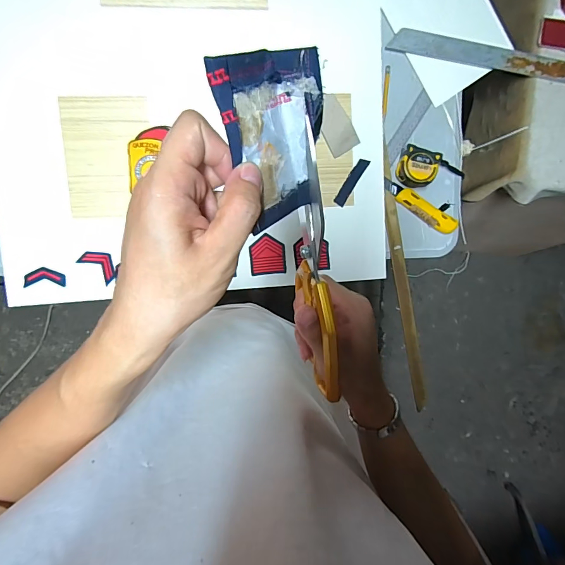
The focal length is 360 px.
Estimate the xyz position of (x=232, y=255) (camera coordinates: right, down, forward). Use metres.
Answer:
(-0.027, -0.015, 0.192)

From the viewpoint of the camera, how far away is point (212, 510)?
8.87 inches

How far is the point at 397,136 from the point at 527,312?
1.31 meters

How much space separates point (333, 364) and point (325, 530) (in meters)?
0.10

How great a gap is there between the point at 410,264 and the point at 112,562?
4.521 ft

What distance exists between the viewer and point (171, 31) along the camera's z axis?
0.57m

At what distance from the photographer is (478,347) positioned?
1575 mm

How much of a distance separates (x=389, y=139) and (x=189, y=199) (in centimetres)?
56.0

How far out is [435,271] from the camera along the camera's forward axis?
4.672 feet

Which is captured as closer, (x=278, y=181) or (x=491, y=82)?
(x=278, y=181)

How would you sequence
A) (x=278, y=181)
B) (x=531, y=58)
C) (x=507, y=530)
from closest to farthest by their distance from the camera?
1. (x=278, y=181)
2. (x=531, y=58)
3. (x=507, y=530)

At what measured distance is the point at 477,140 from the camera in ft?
2.57

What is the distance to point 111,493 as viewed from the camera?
23.0cm

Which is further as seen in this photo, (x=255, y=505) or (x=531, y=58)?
(x=531, y=58)

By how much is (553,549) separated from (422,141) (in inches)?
72.12

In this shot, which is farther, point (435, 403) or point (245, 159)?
point (435, 403)

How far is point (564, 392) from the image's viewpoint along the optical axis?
5.305 feet

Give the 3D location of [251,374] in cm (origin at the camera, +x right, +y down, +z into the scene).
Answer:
(-3.3, 9.7, 38.5)

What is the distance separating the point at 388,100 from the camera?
624 millimetres

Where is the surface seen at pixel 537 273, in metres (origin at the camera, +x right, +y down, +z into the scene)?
(1.058, -0.040, 1.478)

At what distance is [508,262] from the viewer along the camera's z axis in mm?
1447

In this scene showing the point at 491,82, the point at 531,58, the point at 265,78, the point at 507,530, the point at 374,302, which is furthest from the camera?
the point at 507,530

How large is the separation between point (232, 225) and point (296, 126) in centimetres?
8.9
